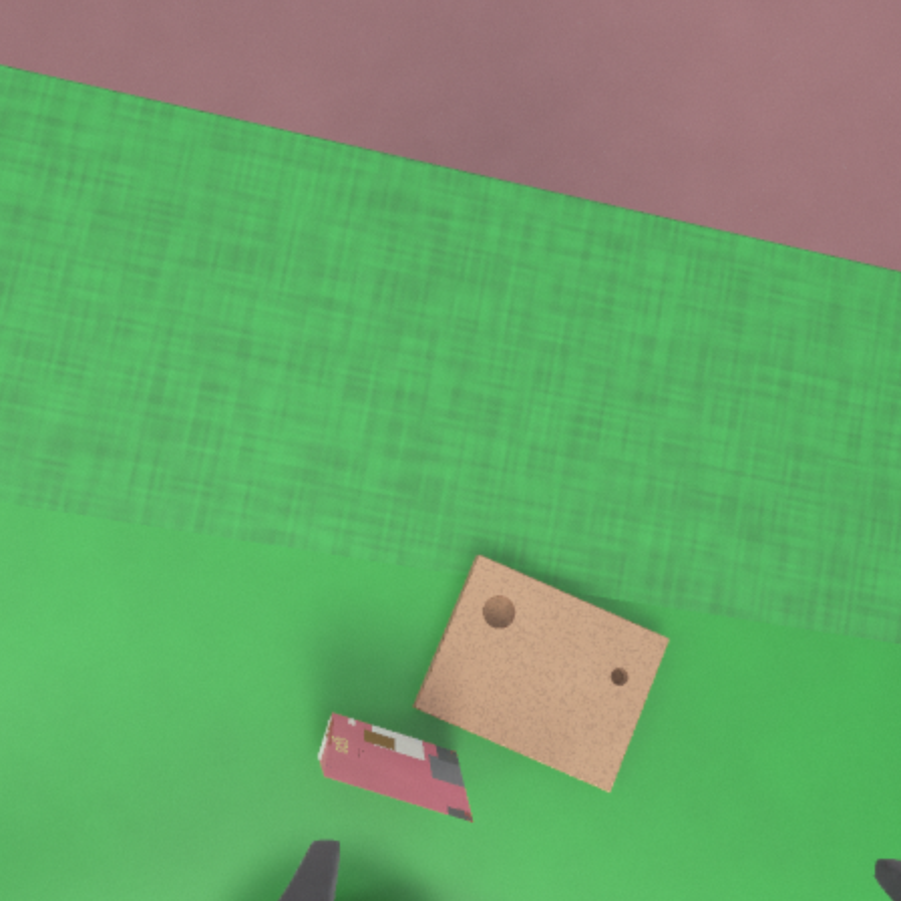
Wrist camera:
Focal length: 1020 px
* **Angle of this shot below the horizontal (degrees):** 76
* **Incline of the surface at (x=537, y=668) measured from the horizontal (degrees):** 0
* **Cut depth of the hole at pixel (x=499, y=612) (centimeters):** 0.8
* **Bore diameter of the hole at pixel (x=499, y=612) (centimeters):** 1.5
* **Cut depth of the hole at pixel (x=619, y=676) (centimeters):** 0.7
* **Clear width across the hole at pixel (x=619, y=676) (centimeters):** 0.8
